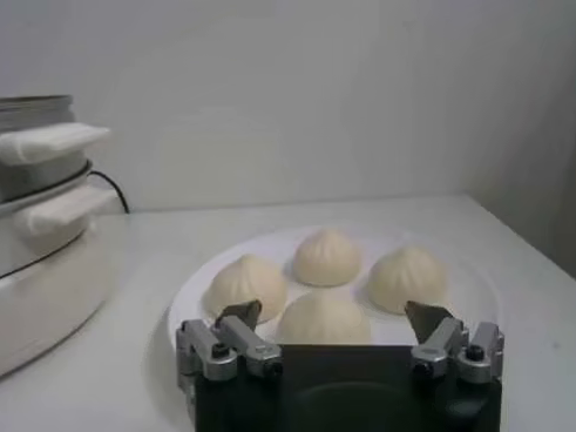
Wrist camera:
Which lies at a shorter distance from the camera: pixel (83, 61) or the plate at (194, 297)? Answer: plate at (194, 297)
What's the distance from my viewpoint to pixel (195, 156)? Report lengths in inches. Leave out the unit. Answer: 27.7
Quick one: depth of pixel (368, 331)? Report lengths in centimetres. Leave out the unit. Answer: 30.5
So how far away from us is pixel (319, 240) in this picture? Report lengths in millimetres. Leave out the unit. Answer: 439
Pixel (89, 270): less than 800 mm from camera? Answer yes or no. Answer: yes
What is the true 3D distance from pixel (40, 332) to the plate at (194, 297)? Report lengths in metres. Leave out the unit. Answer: 0.132
